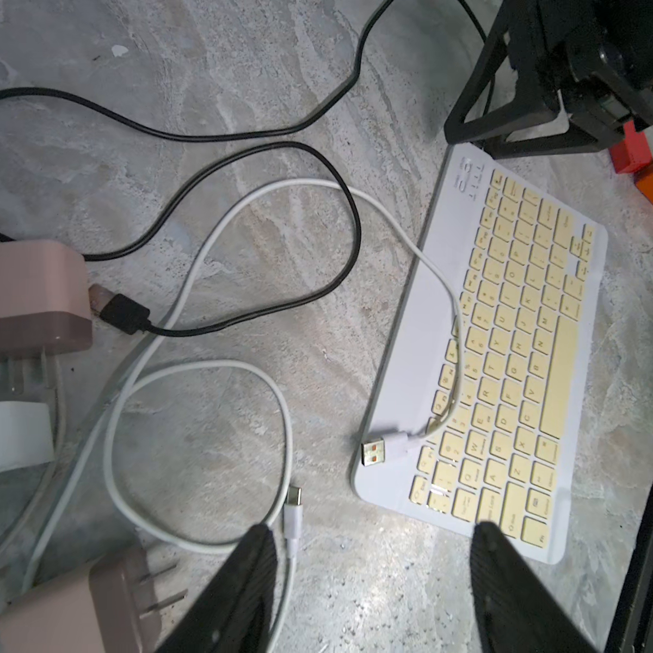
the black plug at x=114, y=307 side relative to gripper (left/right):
left
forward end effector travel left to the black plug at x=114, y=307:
10.7 centimeters
